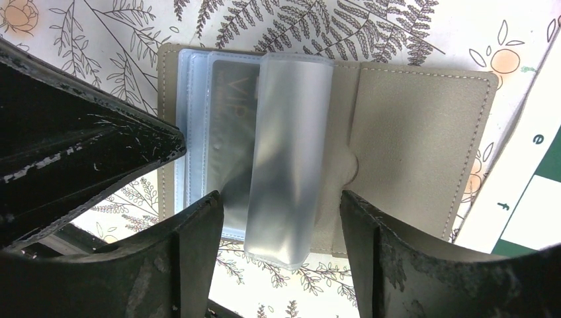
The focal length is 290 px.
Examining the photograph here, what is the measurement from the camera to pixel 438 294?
0.183 feet

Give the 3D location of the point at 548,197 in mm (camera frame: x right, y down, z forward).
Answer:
(135, 18, 144)

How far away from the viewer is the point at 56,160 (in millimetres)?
97

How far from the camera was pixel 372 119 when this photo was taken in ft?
0.469

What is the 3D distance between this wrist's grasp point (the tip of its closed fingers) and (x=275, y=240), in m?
0.025

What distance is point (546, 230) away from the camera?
148 mm

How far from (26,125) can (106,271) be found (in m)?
0.071

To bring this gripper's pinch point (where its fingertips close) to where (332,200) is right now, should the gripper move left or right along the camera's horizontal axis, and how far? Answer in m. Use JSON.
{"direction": "right", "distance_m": 0.028}

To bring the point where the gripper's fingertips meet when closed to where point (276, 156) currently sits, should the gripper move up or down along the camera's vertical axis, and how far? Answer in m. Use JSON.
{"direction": "up", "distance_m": 0.021}

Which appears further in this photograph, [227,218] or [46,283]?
[227,218]

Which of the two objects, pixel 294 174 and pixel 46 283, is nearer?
pixel 46 283

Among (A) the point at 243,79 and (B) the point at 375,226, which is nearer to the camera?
(B) the point at 375,226

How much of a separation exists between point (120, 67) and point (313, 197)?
0.403ft

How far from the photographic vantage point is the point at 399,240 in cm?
8.1

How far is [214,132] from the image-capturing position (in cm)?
14.2

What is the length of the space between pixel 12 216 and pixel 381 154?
150 mm

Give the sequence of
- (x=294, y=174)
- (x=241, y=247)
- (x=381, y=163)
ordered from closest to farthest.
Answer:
(x=294, y=174)
(x=381, y=163)
(x=241, y=247)

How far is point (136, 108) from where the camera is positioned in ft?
0.399

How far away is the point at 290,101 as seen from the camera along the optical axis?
117 millimetres

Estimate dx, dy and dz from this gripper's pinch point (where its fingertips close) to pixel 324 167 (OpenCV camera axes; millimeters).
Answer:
(23, -16, 2)

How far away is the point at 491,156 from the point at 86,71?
217 mm

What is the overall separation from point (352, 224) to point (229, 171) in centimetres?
6.5

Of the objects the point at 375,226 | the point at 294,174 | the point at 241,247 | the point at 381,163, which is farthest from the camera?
the point at 241,247

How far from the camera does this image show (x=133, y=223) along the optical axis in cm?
17.2

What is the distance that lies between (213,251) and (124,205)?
0.077m

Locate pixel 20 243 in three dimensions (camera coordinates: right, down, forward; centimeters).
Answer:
(-8.5, 2.6, 9.1)

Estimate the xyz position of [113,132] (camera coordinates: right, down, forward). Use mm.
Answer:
(-67, -12, 112)
